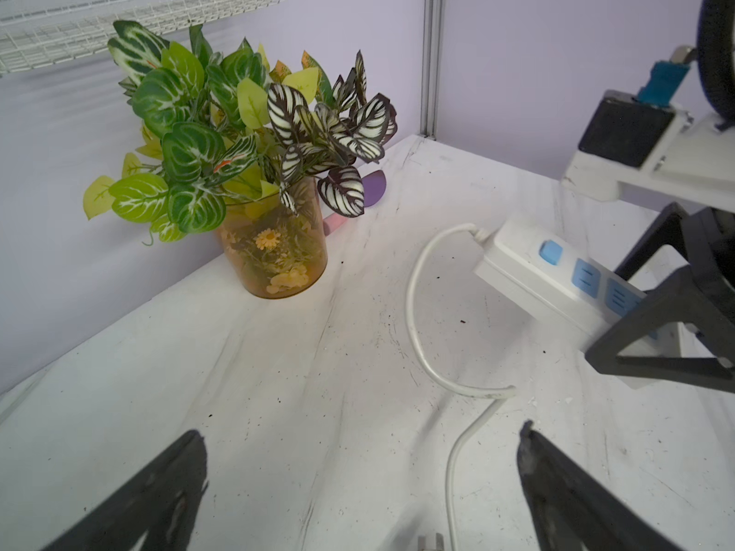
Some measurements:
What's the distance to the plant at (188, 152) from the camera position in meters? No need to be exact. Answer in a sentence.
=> It's about 0.24 m away.
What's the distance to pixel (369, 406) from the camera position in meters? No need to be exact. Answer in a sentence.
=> It's about 0.35 m away.
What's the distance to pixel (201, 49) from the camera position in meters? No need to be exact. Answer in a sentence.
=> It's about 0.28 m away.
